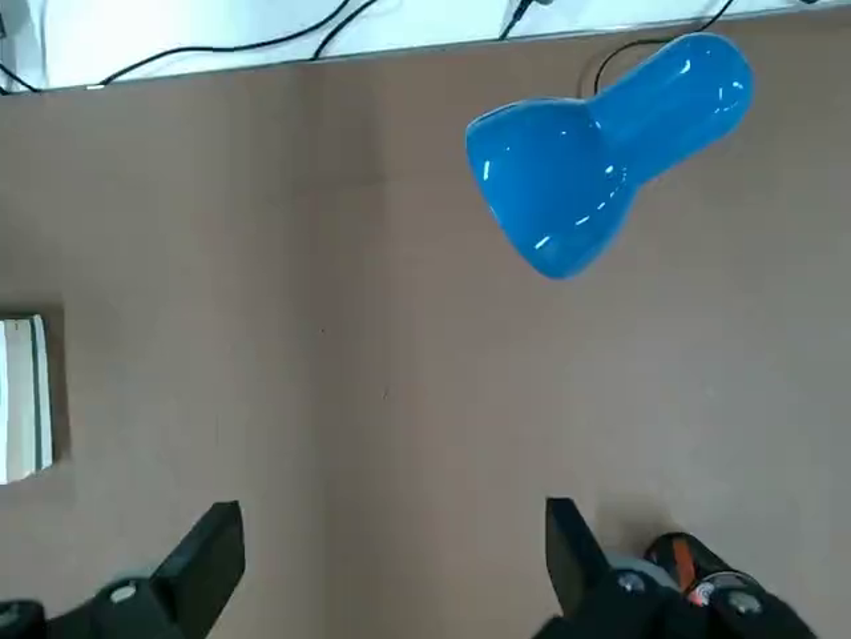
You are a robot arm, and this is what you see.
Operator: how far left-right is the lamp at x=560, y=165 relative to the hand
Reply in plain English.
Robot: Compared with the fingertips, the lamp sits off to the side by 7.7cm right.
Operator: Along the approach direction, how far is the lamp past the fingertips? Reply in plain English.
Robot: The remaining forward travel before the fingers are even with the lamp is 12.4cm.
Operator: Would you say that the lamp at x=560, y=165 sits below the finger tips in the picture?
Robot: No.
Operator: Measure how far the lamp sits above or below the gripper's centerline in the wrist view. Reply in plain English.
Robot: Measured in the wrist cam image, the lamp's vertical distance from the end effector's aim line is 12.1cm up.
